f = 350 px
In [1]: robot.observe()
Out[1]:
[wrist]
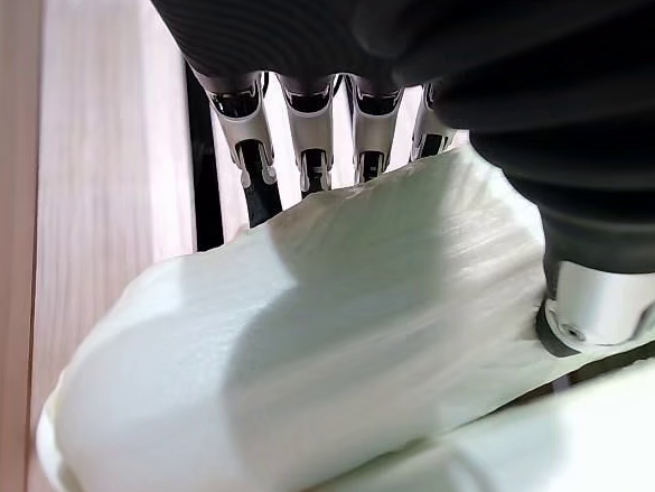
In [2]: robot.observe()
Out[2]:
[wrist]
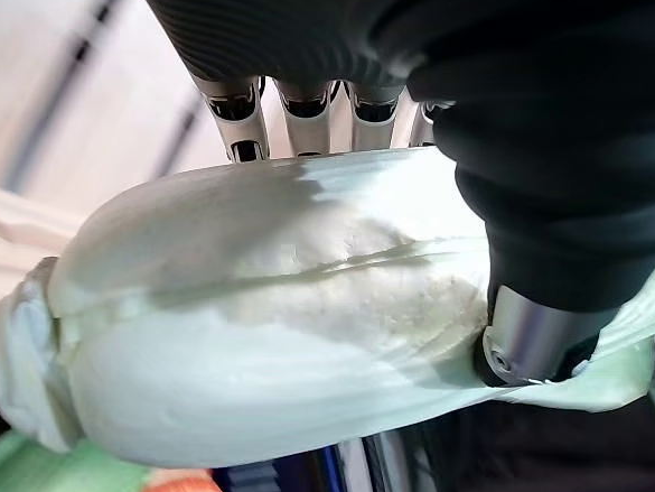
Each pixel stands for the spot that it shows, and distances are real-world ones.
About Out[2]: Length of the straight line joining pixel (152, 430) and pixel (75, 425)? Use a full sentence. From pixel (152, 430) to pixel (75, 425) it is 3.1 cm.
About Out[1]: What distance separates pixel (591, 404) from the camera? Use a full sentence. Pixel (591, 404) lies at roughly 9.5 cm from the camera.
